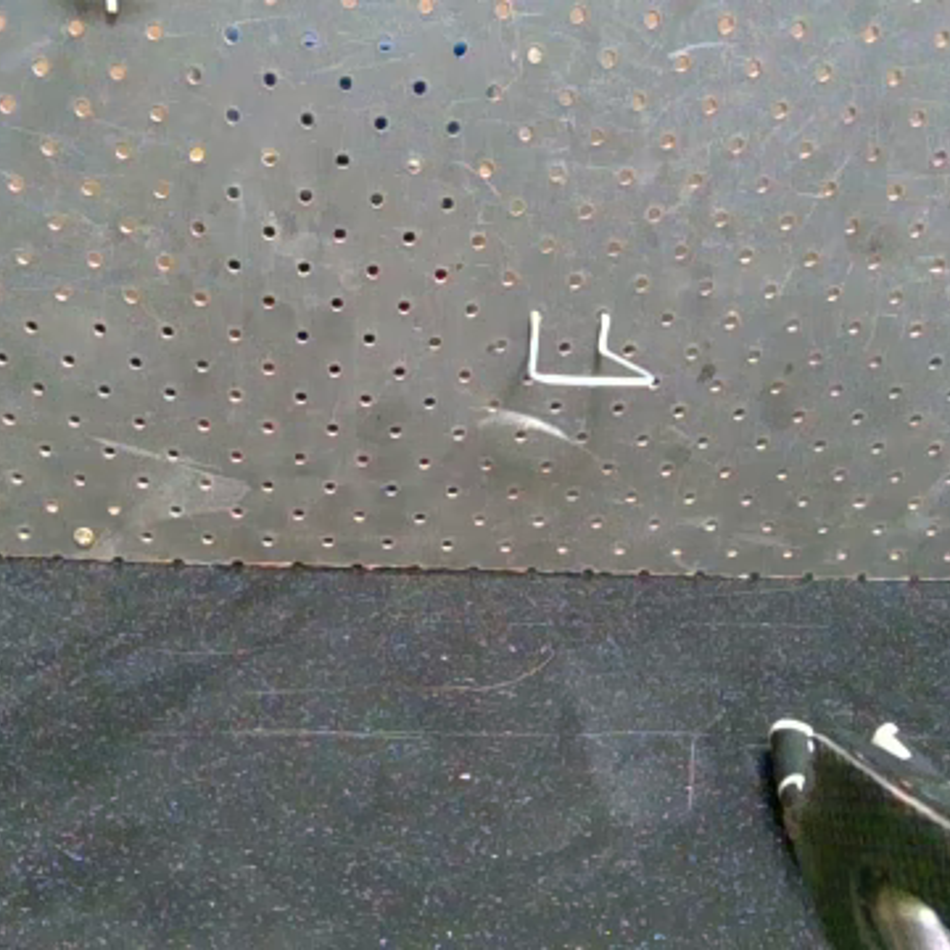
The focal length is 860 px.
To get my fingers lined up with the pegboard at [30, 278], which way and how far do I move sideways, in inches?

5.2 in left

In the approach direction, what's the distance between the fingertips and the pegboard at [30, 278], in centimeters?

Approximately 24.6 cm

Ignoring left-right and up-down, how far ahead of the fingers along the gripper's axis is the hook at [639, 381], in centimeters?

Approximately 25.0 cm

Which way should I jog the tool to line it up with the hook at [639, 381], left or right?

Right

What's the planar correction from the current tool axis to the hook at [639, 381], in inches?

4.0 in right; 1.6 in down

